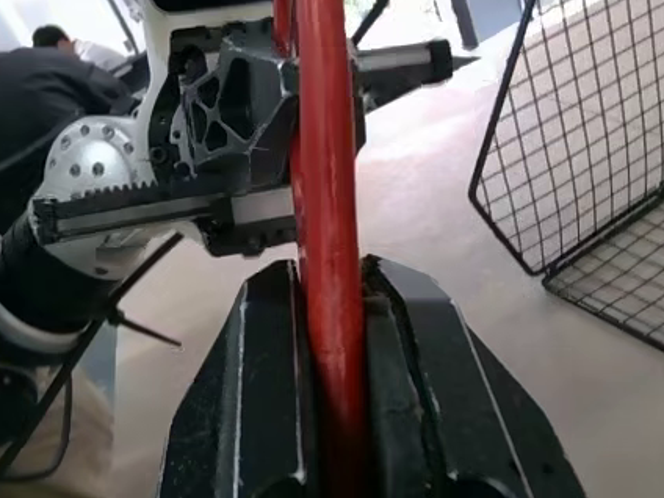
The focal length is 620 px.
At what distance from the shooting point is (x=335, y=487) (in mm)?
67

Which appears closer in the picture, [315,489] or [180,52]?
[315,489]

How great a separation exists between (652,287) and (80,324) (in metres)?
0.266

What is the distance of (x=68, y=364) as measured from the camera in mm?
300

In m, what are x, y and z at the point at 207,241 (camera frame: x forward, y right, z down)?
(0.159, -0.033, -0.002)

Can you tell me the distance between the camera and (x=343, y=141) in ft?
0.233

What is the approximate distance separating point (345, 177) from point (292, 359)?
0.83 inches

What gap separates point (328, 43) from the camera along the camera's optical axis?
0.242ft

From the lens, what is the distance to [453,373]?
67mm

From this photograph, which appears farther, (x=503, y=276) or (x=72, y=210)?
(x=503, y=276)

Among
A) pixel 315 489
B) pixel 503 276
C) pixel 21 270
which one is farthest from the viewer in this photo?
pixel 503 276

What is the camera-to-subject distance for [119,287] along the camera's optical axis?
285 mm

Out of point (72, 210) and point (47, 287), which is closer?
point (72, 210)

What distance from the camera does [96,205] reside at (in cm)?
14.0

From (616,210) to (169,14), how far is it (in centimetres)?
26.7

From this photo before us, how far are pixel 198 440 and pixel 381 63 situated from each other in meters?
0.106

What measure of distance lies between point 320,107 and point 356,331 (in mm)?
26

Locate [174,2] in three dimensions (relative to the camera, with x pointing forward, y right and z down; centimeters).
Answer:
(17.1, -4.5, -7.1)

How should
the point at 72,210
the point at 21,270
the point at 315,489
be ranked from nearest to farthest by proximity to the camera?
the point at 315,489
the point at 72,210
the point at 21,270

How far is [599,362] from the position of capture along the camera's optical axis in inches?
10.94

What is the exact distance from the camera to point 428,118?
57.1cm

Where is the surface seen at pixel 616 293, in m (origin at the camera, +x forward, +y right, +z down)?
(0.302, 0.131, 0.020)

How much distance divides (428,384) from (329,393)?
0.011 metres
